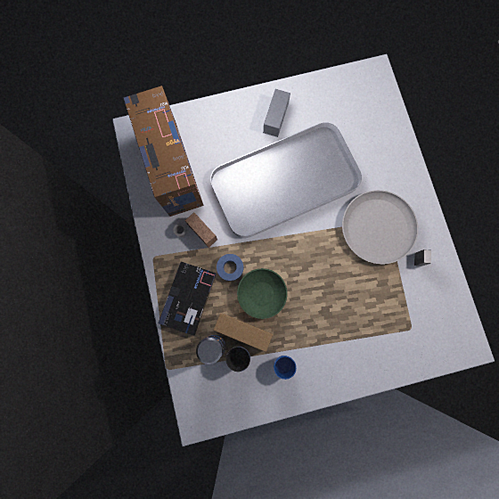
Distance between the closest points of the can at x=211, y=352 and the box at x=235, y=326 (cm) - 0.9 cm
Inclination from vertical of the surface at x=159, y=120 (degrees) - 90 degrees
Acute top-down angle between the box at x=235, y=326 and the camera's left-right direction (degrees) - 22 degrees
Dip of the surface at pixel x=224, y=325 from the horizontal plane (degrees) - 0 degrees
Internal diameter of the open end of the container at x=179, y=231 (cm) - 2.1 cm
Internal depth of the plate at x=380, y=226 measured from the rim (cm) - 1.8 cm
